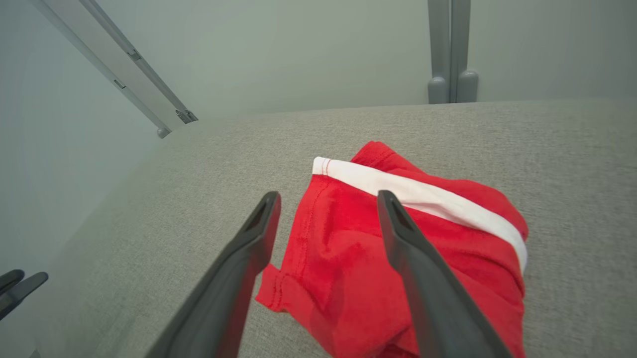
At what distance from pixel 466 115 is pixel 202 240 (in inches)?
12.41

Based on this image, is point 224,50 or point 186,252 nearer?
point 186,252

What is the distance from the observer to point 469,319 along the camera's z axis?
0.056 metres

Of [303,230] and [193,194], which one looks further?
[193,194]

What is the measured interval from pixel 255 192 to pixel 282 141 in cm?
8.9

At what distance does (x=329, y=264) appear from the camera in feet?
0.617

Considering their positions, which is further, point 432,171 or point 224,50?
point 224,50

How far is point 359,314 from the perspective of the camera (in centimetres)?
16.1

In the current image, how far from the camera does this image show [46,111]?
1.904 ft

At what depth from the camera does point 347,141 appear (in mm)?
291

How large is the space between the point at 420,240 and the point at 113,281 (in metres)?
0.369

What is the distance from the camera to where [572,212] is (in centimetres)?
16.4

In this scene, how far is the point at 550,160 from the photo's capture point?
0.192 meters

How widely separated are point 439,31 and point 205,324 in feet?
1.928

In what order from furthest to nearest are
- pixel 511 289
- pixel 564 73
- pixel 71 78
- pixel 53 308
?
pixel 71 78, pixel 564 73, pixel 53 308, pixel 511 289

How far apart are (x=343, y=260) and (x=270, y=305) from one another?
67 mm

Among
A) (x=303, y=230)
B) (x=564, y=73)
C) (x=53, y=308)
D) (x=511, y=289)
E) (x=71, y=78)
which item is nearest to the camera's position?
(x=511, y=289)

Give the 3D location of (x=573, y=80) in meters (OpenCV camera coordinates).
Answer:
(0.482, -0.182, 0.440)

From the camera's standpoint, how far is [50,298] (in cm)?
32.5

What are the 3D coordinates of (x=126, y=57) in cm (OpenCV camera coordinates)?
(-58.7, -36.8, 73.1)

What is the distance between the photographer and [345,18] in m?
0.507

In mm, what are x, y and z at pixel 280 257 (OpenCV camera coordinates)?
(-34, 72, 220)

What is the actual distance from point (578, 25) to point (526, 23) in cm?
7.5
